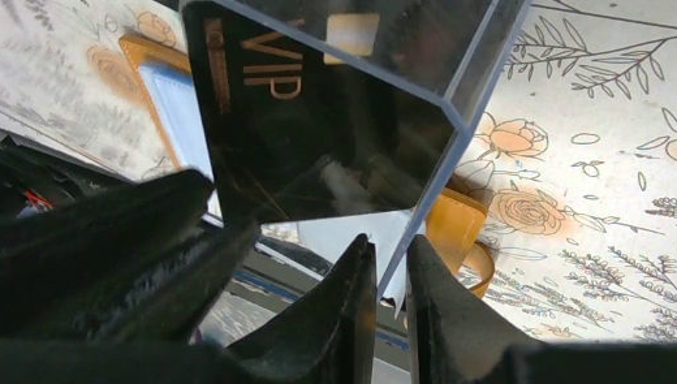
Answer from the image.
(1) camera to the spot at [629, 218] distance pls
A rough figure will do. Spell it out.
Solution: seventeen centimetres
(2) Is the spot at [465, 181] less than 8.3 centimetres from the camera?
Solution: no
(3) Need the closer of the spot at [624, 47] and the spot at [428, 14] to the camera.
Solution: the spot at [428, 14]
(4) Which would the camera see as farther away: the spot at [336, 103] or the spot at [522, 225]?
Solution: the spot at [522, 225]
